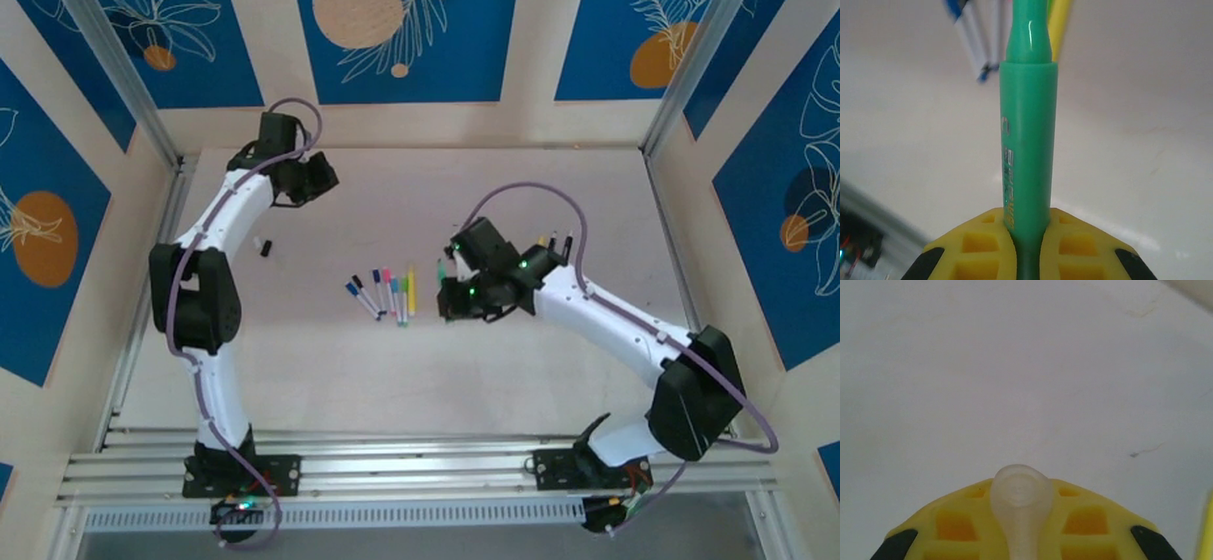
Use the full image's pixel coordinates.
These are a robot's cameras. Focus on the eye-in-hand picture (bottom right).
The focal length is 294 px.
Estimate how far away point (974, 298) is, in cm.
24.9
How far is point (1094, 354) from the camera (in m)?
0.320
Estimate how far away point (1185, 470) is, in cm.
40.5
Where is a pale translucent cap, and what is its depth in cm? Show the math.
Position in the image: (1022, 488)
Edge pixels: (994, 514), (1047, 514)
Span in the image = 1047 - 994 = 53 px
Actual span: about 1.3 cm
Depth = focal length * actual span / span in the image = 294 * 1.3 / 53 = 7.2 cm
